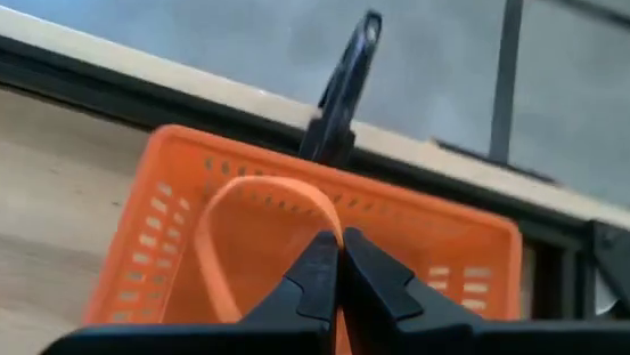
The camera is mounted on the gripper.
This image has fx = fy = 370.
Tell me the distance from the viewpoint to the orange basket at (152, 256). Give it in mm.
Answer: Roughly 152 millimetres.
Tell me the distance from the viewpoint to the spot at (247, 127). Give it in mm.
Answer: Roughly 190 millimetres.
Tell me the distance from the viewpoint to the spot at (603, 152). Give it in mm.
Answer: Roughly 1033 millimetres.
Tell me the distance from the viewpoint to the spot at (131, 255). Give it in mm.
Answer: Roughly 133 millimetres.
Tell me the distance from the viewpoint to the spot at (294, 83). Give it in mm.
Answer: Roughly 870 millimetres.
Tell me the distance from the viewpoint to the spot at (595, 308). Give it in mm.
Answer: Roughly 197 millimetres.
